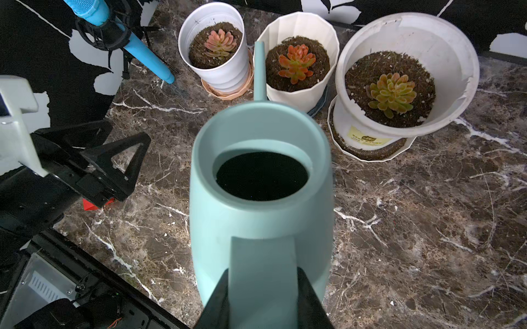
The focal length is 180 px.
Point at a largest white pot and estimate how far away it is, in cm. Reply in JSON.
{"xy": [421, 36], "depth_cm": 26.8}
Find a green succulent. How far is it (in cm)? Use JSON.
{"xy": [392, 93], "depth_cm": 27.7}
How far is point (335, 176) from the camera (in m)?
0.378
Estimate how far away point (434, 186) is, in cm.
34.4
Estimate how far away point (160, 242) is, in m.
0.430
